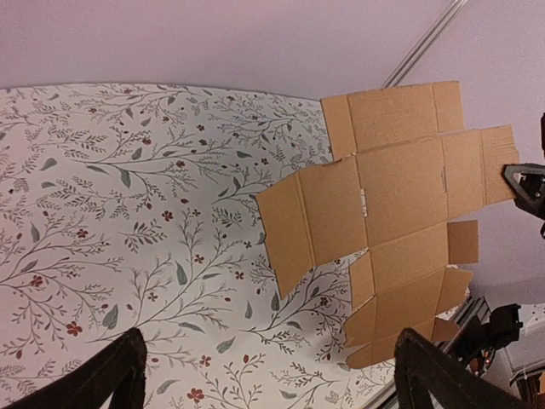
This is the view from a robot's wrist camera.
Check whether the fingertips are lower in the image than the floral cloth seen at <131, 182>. Yes.
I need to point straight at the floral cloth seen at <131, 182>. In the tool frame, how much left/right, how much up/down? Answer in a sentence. You'd move 21 centimetres to the left and 6 centimetres down.
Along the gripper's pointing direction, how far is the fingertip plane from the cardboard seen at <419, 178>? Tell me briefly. About 21 centimetres, forward only.
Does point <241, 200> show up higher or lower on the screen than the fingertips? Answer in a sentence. In the picture, point <241, 200> appears higher than the fingertips.
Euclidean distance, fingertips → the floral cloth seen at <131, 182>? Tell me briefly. About 39 centimetres straight-line.
